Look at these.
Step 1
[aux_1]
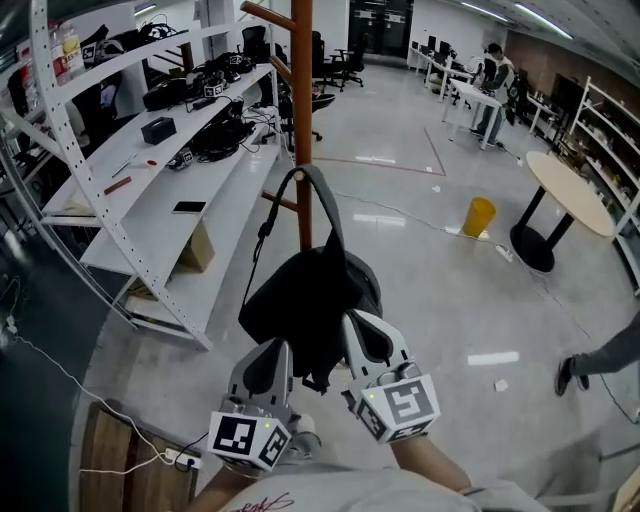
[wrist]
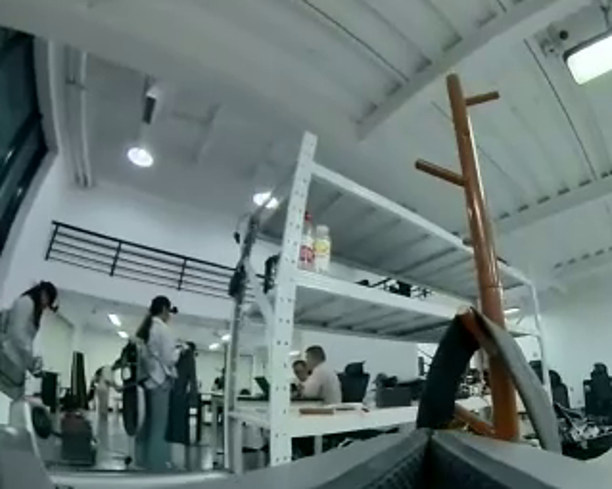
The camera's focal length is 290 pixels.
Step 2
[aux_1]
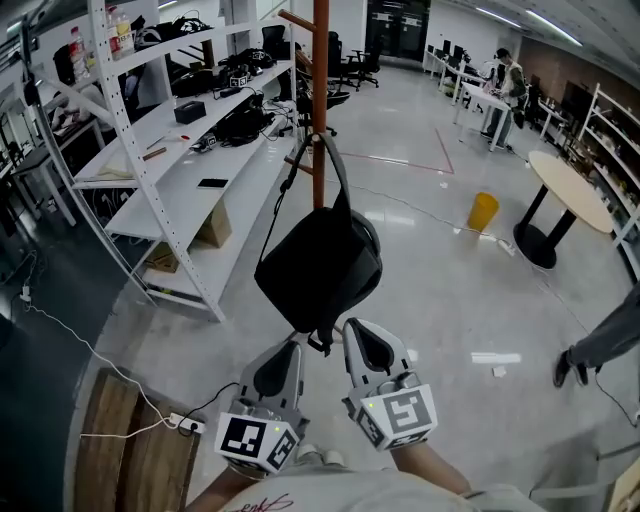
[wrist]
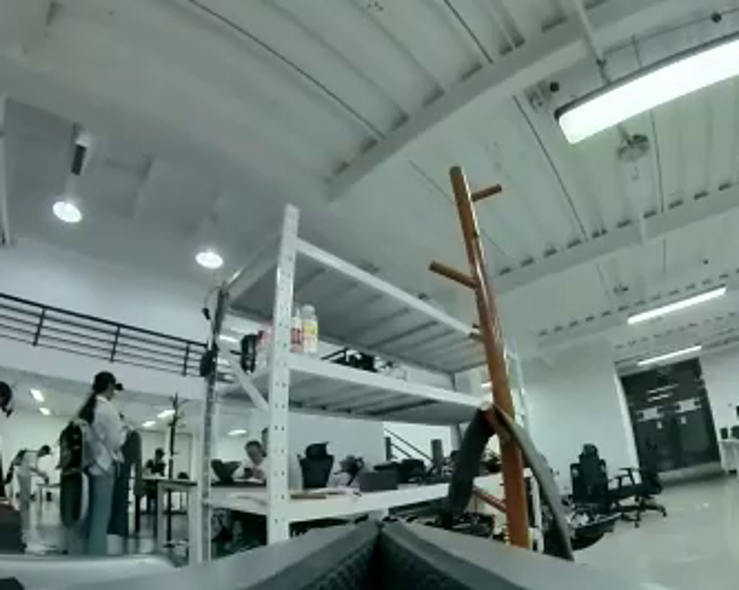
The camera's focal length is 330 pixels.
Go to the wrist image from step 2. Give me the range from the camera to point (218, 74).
Depth: 5.0 ft.
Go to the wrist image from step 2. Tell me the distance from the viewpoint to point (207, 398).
4.0 ft.
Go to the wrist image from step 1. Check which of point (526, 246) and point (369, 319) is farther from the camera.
Point (526, 246), I'd say.
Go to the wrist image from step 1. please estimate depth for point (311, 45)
Approximately 5.4 ft.
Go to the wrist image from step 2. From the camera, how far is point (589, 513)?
The camera is 6.5 ft from point (589, 513).
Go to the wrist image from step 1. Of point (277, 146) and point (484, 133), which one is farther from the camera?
Point (277, 146) is further away.
